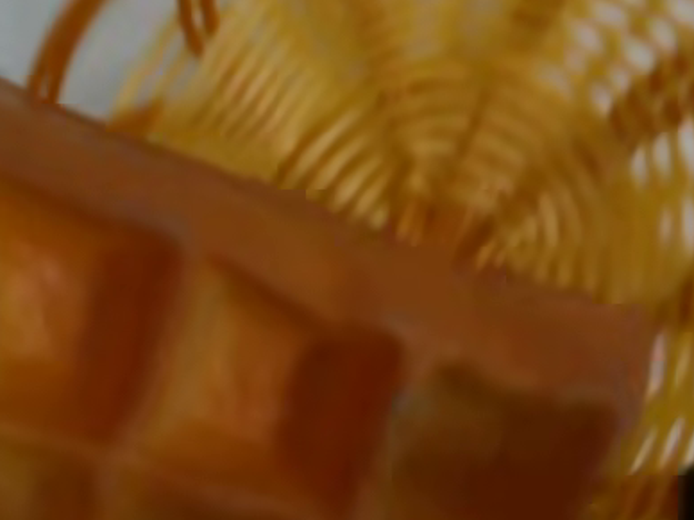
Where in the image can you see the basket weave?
(600, 131)

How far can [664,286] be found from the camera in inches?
6.52

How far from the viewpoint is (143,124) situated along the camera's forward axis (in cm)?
16.6

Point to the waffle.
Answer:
(222,436)

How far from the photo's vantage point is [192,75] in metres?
0.167

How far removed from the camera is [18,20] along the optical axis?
16.8 cm

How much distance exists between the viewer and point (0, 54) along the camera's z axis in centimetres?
16.8

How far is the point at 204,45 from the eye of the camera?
0.167 metres
